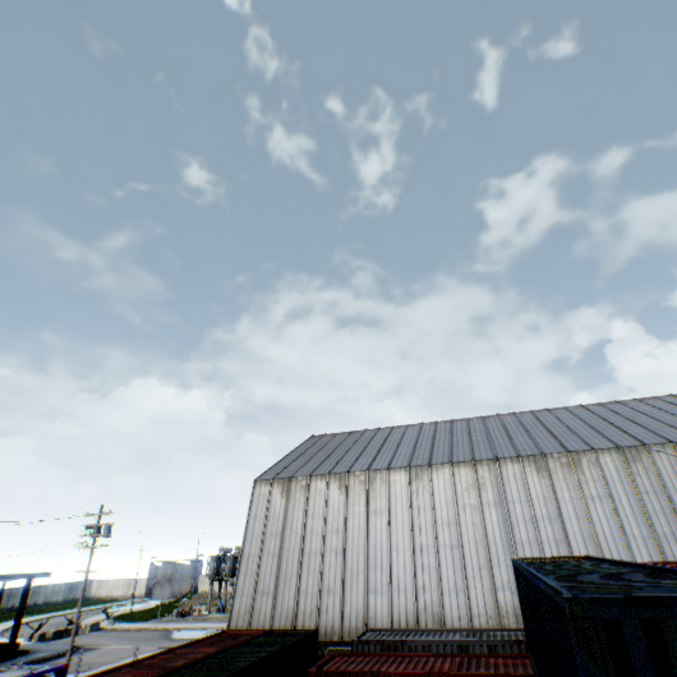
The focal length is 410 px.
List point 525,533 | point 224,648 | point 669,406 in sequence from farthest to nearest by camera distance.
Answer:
1. point 669,406
2. point 525,533
3. point 224,648

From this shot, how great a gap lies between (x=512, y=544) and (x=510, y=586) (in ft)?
7.01

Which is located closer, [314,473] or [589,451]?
[589,451]

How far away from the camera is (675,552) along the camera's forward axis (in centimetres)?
1990

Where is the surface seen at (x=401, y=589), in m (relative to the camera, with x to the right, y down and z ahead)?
(3.68, 14.64, 22.99)

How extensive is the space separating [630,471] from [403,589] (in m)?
14.9

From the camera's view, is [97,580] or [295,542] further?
[97,580]

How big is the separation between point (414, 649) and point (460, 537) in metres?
7.98

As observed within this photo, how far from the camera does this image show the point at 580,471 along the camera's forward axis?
2372 centimetres

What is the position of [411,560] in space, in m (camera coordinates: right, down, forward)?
(4.41, 13.38, 23.78)

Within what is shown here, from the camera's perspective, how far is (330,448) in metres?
36.1

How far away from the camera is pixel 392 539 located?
81.5ft

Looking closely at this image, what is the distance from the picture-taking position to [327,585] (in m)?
24.4

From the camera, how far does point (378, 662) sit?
14.3m

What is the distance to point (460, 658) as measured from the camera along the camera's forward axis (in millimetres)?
14169

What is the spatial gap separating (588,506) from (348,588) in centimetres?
1480

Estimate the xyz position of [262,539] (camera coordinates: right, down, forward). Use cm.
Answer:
(-503, 1374, 2746)

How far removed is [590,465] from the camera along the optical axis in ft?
77.9

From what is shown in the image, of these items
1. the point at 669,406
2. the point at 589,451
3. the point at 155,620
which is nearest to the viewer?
the point at 589,451

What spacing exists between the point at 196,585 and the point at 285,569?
6064 centimetres

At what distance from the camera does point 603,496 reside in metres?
22.5

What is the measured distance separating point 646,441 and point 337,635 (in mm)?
21702
